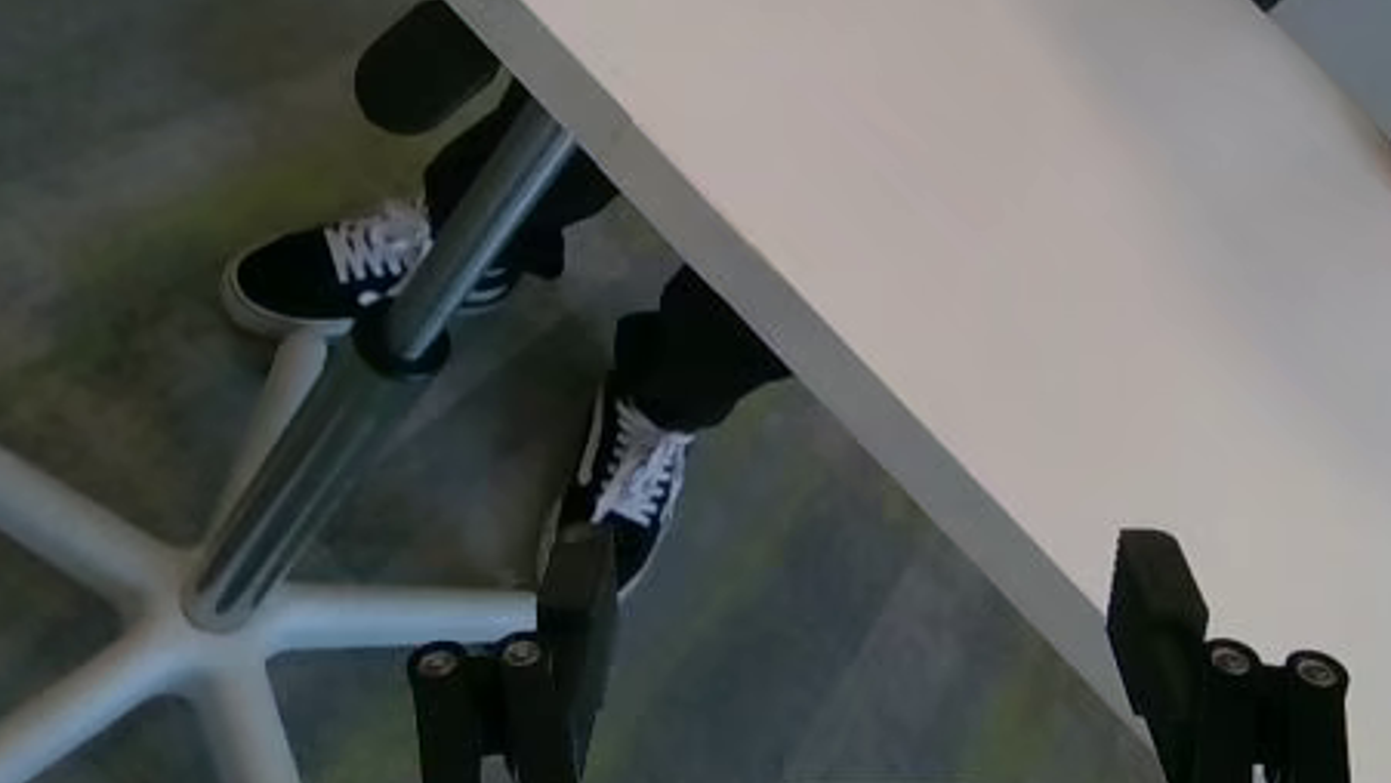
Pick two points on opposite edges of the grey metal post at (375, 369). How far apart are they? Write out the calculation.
True size ~ 4.6 cm
Opposite edges: (340, 345), (416, 398)
Apparent size = sqrt((416 - 340)**2 + (398 - 345)**2) = 93 px
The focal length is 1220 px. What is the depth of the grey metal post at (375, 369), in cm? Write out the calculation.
Distance from the camera = focal length * true size / apparent size = 1220 * 4.6 / 93 = 60.3 cm
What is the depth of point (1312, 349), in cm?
36.9
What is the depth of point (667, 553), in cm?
118.1
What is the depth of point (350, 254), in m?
1.086
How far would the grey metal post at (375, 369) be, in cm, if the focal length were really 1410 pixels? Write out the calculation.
Distance from the camera = focal length * true size / apparent size = 1410 * 4.6 / 93 = 69.7 cm
